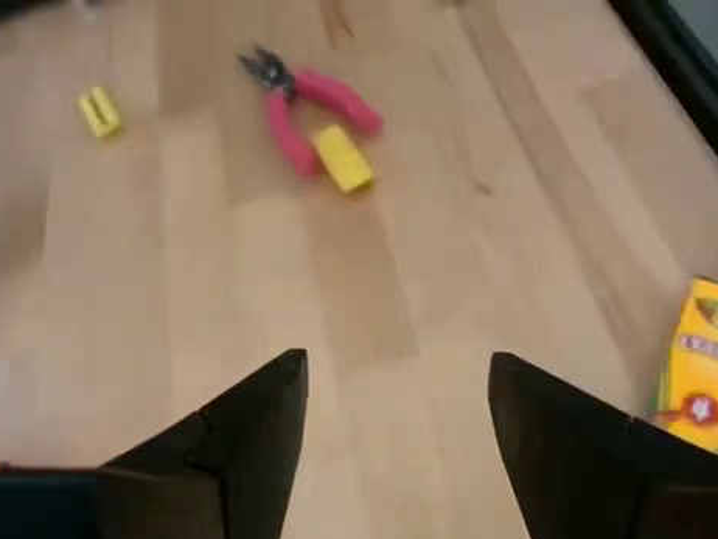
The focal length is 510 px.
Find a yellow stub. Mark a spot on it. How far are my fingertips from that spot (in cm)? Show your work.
Where the fingertips would meet: at (396, 372), depth: about 11.0 cm
Yellow stub: at (342, 156), depth: about 32.0 cm
Forward = object depth - fingertip depth = 32.0 - 11.0 = 21.0 cm
Right of the fingertips: about -1.5 cm
Down from the fingertips: about -10.1 cm
Total distance = sqrt(forward^2 + right^2 + down^2) = sqrt(21.0^2 + (-1.5)^2 + (-10.1)^2) = 23.4 cm
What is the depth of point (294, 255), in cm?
31.1
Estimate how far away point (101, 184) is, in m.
0.37
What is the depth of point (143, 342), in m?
0.31
